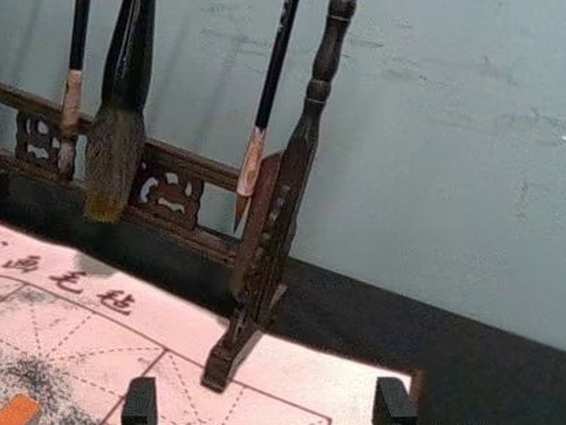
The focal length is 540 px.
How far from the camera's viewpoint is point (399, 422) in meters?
0.15

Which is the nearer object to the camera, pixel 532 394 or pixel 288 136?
pixel 532 394

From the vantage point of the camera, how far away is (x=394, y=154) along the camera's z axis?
41.1 cm

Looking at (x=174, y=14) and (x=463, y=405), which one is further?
(x=174, y=14)

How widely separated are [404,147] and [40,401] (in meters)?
0.29

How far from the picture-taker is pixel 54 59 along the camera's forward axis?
17.98 inches

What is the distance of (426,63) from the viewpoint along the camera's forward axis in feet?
1.27

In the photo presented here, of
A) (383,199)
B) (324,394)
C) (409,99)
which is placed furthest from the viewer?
(383,199)

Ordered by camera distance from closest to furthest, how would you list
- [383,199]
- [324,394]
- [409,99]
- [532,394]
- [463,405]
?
[324,394] → [463,405] → [532,394] → [409,99] → [383,199]

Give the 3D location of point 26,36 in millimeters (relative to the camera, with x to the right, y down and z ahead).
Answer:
(-224, -154, 456)

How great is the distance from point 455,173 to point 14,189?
352mm

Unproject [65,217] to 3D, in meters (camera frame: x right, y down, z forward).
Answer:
(-0.173, 0.004, 0.415)

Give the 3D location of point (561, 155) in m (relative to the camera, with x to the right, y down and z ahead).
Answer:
(0.189, -0.039, 0.383)

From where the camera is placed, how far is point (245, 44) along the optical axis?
414mm

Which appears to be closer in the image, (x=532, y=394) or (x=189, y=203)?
(x=189, y=203)

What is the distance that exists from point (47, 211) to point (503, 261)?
1.160 feet

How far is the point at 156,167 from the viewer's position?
32.0 centimetres

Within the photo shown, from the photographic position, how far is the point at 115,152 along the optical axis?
0.964 ft

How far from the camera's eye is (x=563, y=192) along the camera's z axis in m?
0.39

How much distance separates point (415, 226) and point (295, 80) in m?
0.14

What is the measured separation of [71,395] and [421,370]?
0.21m

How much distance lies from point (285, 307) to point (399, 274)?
10.8 cm

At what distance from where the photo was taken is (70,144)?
325 millimetres
